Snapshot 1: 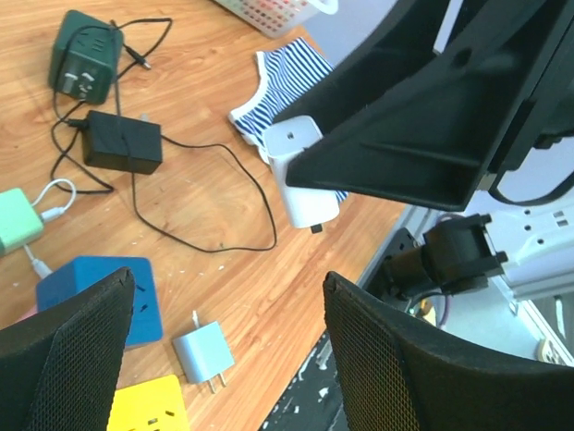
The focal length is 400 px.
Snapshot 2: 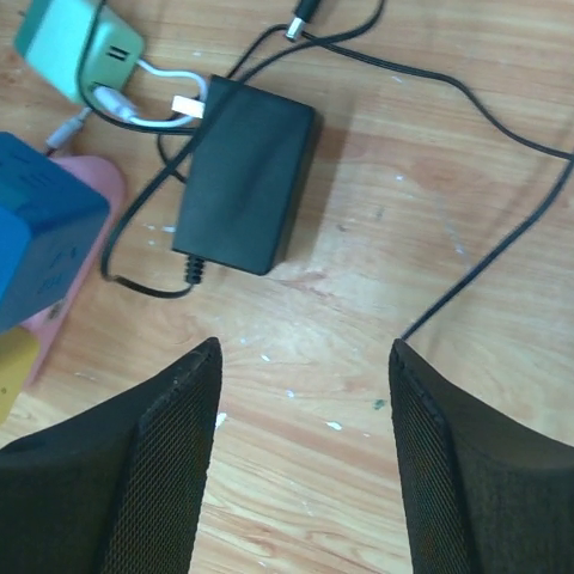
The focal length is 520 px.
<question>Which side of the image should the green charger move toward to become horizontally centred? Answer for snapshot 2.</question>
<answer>right</answer>
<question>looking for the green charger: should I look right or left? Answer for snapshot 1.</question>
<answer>left</answer>
